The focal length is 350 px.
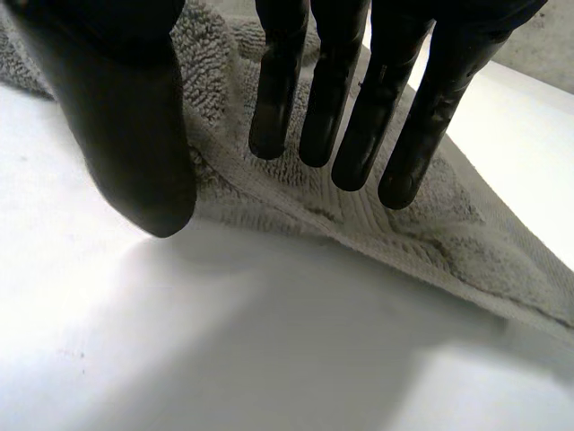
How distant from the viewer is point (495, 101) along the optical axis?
467 mm

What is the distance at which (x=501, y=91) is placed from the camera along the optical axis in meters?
0.494

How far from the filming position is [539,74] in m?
0.543

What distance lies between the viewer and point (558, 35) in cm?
51.5

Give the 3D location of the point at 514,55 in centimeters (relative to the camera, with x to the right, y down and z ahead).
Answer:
(36.7, -25.0, 55.7)

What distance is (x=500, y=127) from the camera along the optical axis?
425mm

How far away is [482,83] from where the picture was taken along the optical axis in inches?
19.71

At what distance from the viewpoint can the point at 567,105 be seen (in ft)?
1.622

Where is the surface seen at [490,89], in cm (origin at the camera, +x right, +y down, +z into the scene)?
(28.9, -17.3, 49.1)

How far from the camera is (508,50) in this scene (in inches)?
22.02

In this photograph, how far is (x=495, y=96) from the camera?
1.566 ft
